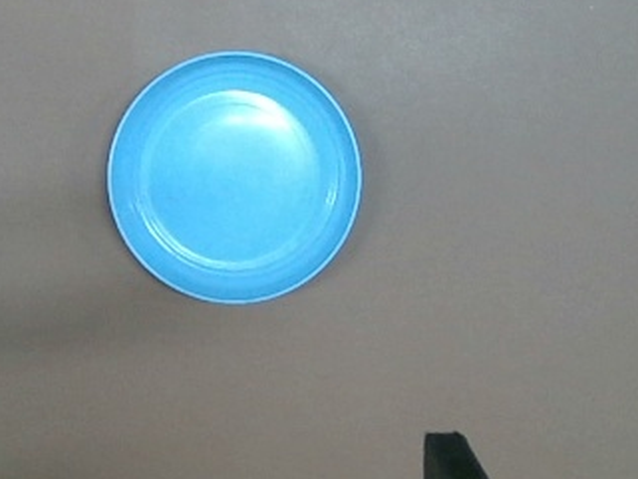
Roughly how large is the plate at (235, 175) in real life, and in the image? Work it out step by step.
Real size ~ 19.8 cm
Opposite edges: (106, 177), (362, 177)
Size in pixels = 362 - 106 = 256 px
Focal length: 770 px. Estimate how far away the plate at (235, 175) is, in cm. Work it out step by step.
Depth = focal length * real size / size in pixels = 770 * 19.8 / 256 = 59.6 cm
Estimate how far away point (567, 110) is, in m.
0.614
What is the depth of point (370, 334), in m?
0.631
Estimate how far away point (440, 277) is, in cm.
62.7
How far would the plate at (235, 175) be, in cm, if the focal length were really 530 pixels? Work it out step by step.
Depth = focal length * real size / size in pixels = 530 * 19.8 / 256 = 41.0 cm
